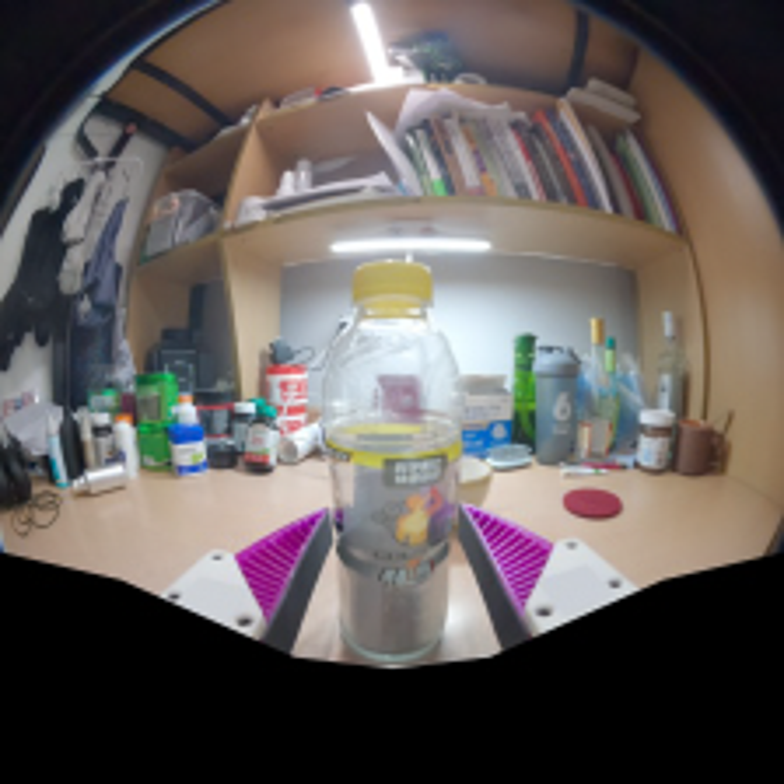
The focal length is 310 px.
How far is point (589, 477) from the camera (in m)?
0.44
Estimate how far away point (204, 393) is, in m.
0.57
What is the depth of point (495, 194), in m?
0.45
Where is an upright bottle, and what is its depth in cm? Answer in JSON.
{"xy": [390, 449], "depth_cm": 12.6}
